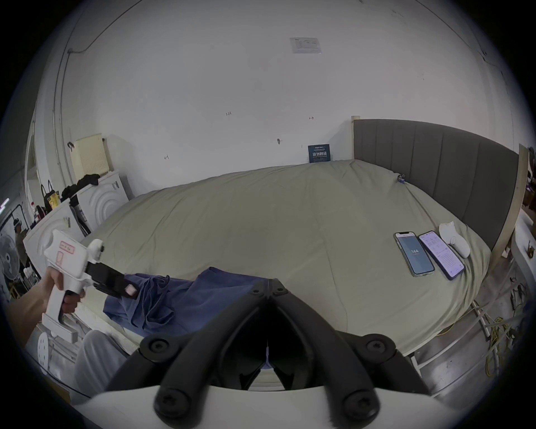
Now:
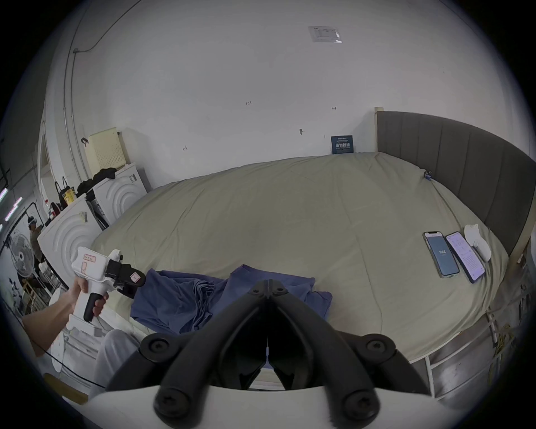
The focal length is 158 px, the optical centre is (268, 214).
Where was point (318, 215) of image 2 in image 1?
[287, 220]
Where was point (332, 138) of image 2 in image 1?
[310, 147]
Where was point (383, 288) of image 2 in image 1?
[349, 288]
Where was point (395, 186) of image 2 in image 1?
[367, 190]
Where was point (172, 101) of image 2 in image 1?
[156, 109]
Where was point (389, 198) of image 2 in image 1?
[360, 202]
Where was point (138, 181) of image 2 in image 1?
[120, 189]
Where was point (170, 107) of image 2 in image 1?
[154, 115]
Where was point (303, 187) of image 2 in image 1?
[276, 194]
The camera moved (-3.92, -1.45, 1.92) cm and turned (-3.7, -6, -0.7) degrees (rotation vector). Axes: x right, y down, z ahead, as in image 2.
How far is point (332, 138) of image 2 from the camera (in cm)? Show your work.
Same point in image 1: (310, 147)
Lens distortion: too large to triangulate
Depth by eye ≈ 105.1 cm
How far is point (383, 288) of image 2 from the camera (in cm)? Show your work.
Same point in image 1: (349, 288)
Lens distortion: too large to triangulate
Depth by eye ≈ 22.8 cm
